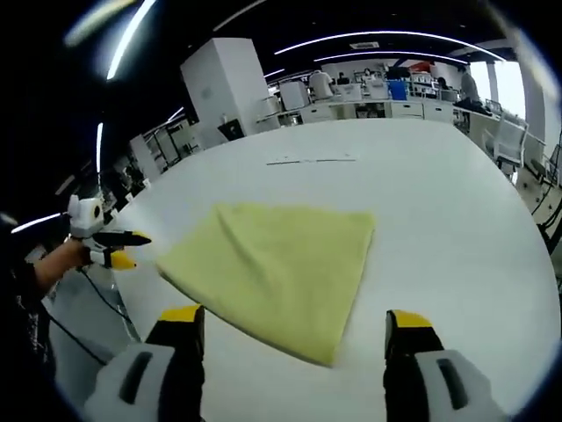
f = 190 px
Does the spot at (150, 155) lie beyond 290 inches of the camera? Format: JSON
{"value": false}
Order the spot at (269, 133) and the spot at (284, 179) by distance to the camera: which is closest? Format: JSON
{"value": "spot at (284, 179)"}
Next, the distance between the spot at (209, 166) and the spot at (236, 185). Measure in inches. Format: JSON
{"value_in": 18.8}
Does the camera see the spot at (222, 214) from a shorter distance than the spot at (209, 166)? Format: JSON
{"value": true}
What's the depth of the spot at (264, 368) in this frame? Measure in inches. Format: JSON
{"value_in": 5.5}
